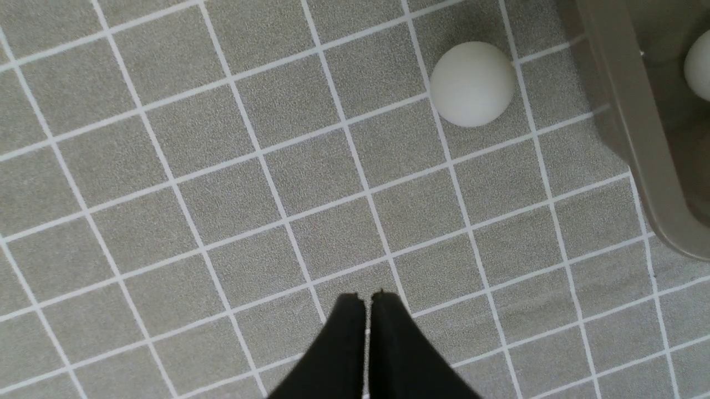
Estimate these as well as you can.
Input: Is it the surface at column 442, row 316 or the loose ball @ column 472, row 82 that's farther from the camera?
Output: The farther one is the surface at column 442, row 316.
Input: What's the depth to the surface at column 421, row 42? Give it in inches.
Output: Its depth is about 10.1 inches.
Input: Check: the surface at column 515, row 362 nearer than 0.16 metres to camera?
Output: No
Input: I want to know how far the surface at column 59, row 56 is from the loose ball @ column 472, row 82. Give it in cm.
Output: Roughly 20.1 centimetres in a straight line.
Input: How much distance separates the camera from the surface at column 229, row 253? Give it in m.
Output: 0.275 metres or so.
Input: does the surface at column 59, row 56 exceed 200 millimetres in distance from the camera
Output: Yes
